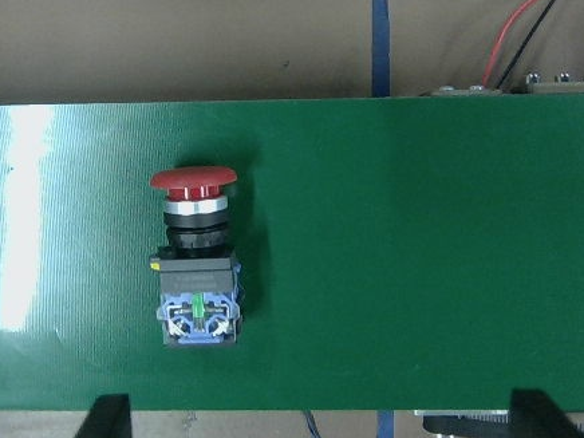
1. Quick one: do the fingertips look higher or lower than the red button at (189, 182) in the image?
Lower.
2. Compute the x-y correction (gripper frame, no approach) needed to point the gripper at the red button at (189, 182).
Left: 48 millimeters, up: 44 millimeters.
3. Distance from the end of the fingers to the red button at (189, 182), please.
139 millimeters.
